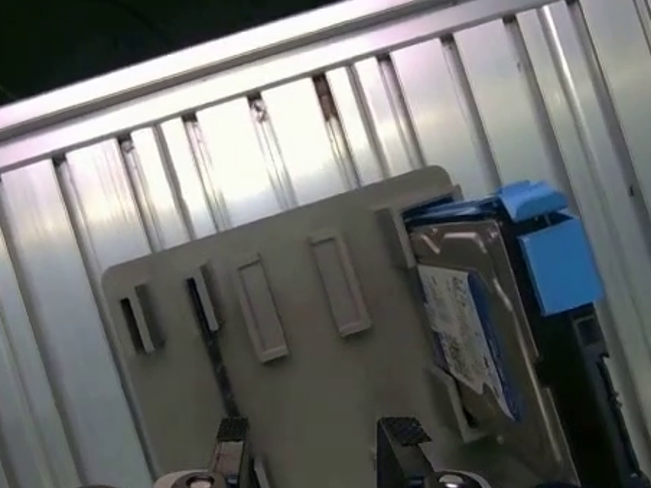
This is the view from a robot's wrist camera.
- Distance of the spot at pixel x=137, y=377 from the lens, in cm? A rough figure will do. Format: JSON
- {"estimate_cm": 32}
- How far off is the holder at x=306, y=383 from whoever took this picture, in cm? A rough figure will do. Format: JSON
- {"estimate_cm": 33}
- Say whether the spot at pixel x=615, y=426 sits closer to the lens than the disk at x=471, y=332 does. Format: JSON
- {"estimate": true}
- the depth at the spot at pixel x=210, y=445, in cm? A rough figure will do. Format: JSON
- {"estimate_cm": 32}
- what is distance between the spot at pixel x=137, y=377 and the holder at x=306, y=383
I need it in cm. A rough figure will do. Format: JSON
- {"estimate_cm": 10}
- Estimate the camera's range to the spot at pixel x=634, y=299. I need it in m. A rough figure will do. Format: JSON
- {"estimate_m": 0.36}
